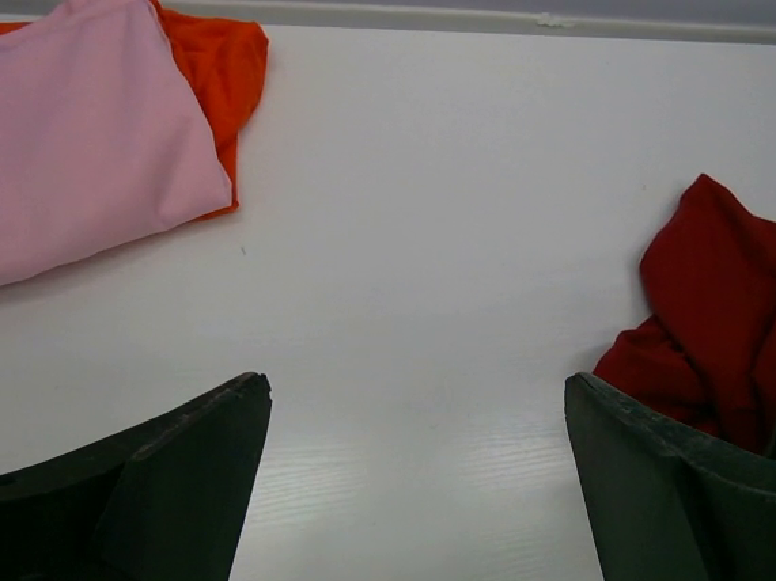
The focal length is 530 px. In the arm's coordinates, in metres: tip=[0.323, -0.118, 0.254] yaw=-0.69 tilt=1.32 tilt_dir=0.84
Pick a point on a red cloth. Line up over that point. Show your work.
Red cloth: at (756, 329)
Where the gripper would land: (377, 488)
Error right in the picture ≈ 0.284 m
Error up in the picture ≈ 0.115 m
Picture right, in the arm's axes = (cos(yaw), sin(yaw)) = (cos(-0.69), sin(-0.69)) = (0.771, -0.637)
Picture up, in the arm's axes = (-sin(yaw), cos(yaw)) = (0.637, 0.771)
Move = error right · picture right + error up · picture up = 0.284 · (0.771, -0.637) + 0.115 · (0.637, 0.771) = (0.292, -0.092) m
Target = tip + move = (0.323, -0.118) + (0.292, -0.092) = (0.615, -0.210) m
Length of the move = √(0.292² + (-0.092)²) = 0.306 m
Lined up before moving (within 0.02 m)? 0.306 ≥ 0.02, so no
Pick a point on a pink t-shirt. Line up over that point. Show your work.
Pink t-shirt: at (110, 162)
Where the gripper would land: (377, 488)
Error right in the picture ≈ -0.197 m
Error up in the picture ≈ 0.208 m
Picture right, in the arm's axes = (cos(yaw), sin(yaw)) = (cos(-0.69), sin(-0.69)) = (0.771, -0.637)
Picture up, in the arm's axes = (-sin(yaw), cos(yaw)) = (0.637, 0.771)
Move = error right · picture right + error up · picture up = -0.197 · (0.771, -0.637) + 0.208 · (0.637, 0.771) = (-0.019, 0.286) m
Target = tip + move = (0.323, -0.118) + (-0.019, 0.286) = (0.304, 0.168) m
Length of the move = √((-0.019)² + 0.286²) = 0.287 m
Lined up before moving (within 0.02 m)? 0.287 ≥ 0.02, so no
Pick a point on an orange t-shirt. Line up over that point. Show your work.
Orange t-shirt: at (222, 53)
Where the gripper would land: (377, 488)
Error right in the picture ≈ -0.149 m
Error up in the picture ≈ 0.349 m
Picture right, in the arm's axes = (cos(yaw), sin(yaw)) = (cos(-0.69), sin(-0.69)) = (0.771, -0.637)
Picture up, in the arm's axes = (-sin(yaw), cos(yaw)) = (0.637, 0.771)
Move = error right · picture right + error up · picture up = -0.149 · (0.771, -0.637) + 0.349 · (0.637, 0.771) = (0.107, 0.364) m
Target = tip + move = (0.323, -0.118) + (0.107, 0.364) = (0.430, 0.246) m
Length of the move = √(0.107² + 0.364²) = 0.379 m
Lined up before moving (within 0.02 m)? 0.379 ≥ 0.02, so no
